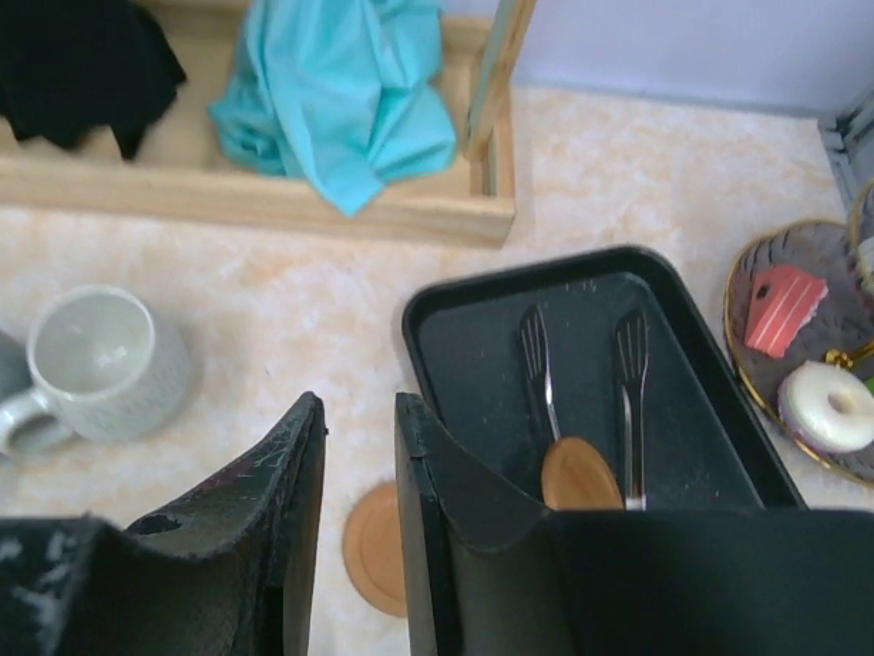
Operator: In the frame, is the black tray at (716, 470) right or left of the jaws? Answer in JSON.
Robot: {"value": "right"}
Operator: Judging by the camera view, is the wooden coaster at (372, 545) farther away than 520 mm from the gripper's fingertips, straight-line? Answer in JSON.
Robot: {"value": false}
